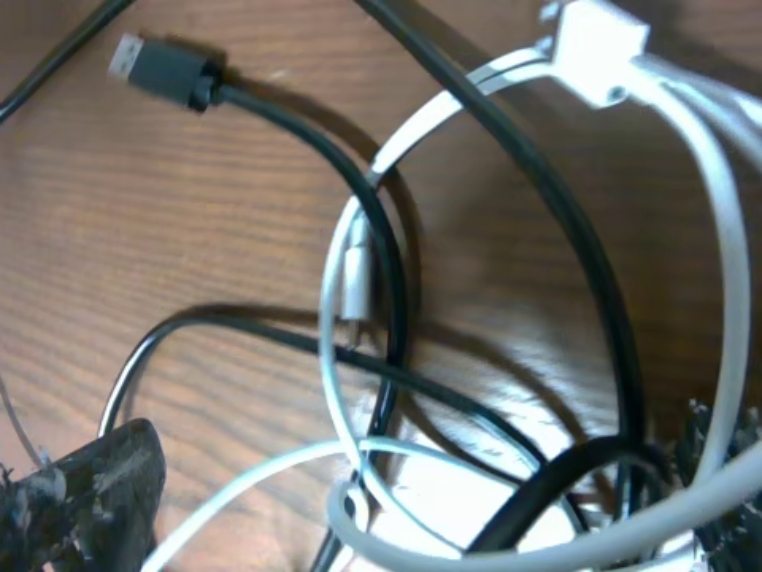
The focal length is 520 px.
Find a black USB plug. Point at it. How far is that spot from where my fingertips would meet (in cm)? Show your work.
Where the fingertips would meet: at (403, 472), depth ≈ 9.5 cm
Black USB plug: at (175, 72), depth ≈ 14.1 cm
Ahead = object depth - fingertip depth = 14.1 - 9.5 = 4.6 cm
Right of the fingertips ≈ -6.3 cm
Down from the fingertips ≈ -9.3 cm
Straight-line distance = √(ahead² + right² + down²) = √(4.6² + (-6.3)² + (-9.3)²) = 12.1 cm
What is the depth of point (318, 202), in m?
0.136
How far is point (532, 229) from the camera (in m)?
0.111
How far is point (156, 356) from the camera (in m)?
0.170
